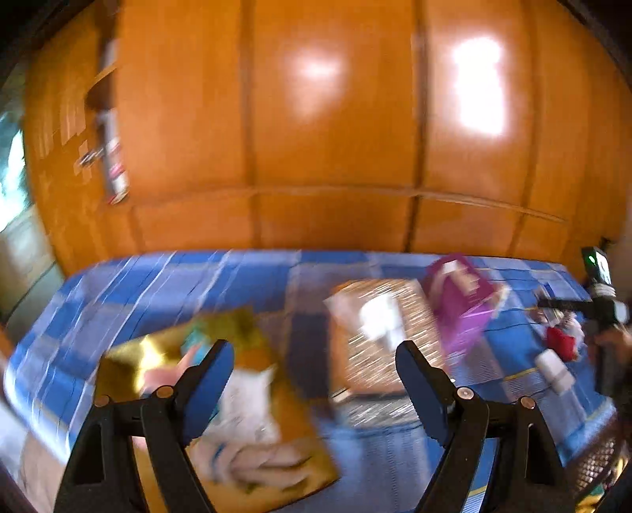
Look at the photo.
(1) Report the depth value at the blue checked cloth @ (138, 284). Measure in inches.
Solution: The blue checked cloth @ (138, 284) sits about 19.0 in away.
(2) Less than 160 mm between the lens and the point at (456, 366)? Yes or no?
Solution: no
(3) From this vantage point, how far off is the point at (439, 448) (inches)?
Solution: 8.0 in.
